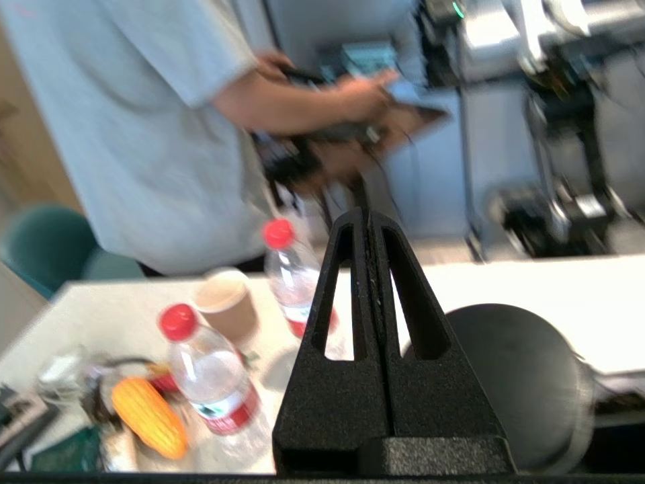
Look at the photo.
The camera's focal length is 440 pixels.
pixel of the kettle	Not in this picture.
